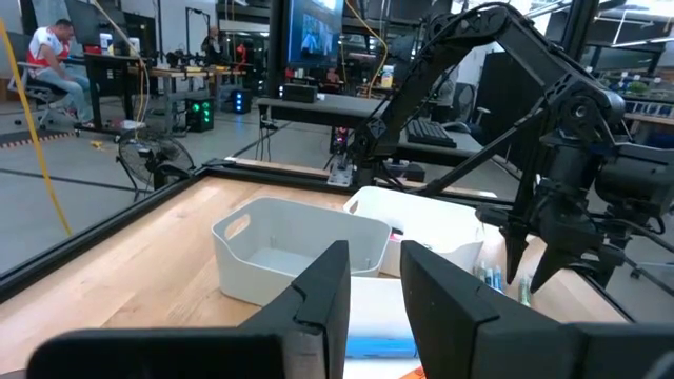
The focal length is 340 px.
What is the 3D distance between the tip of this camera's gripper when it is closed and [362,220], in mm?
354

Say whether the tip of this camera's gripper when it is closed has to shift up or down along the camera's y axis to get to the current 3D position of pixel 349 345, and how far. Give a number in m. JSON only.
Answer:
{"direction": "down", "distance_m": 0.128}

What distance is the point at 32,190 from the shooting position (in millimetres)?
2404

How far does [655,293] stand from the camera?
197.3 cm

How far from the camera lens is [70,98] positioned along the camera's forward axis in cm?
353.5

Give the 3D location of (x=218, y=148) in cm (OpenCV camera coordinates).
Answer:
(-119.9, -43.4, 336.4)

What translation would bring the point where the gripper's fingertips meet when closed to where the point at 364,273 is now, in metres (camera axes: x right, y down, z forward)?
(0.015, 0.061, 0.231)

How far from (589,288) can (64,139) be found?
14.983 feet

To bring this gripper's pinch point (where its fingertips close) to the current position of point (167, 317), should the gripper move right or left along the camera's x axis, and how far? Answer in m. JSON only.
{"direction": "left", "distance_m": 0.191}

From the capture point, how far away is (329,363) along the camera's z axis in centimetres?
6.4

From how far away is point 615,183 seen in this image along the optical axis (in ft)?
1.25

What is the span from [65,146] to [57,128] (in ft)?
1.34

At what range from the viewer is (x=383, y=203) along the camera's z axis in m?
0.59

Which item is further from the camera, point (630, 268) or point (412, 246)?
point (630, 268)

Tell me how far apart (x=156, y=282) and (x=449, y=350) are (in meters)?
0.42

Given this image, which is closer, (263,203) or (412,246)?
(412,246)

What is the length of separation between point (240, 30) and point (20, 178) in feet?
9.66

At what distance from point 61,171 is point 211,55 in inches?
89.52

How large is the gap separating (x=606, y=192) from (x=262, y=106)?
1.02m

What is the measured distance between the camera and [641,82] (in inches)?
138.38

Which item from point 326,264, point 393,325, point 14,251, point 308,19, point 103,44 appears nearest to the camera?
point 326,264

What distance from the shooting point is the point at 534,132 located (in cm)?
70.4

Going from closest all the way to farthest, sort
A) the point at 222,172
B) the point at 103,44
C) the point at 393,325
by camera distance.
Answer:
the point at 393,325 → the point at 222,172 → the point at 103,44

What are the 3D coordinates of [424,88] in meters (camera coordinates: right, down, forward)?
(0.154, -0.188, 0.616)

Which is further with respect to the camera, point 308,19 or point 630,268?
point 630,268

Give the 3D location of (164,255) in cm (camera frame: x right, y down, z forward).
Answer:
(-23.7, 8.5, 46.0)

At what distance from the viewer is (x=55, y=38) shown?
3.32 metres
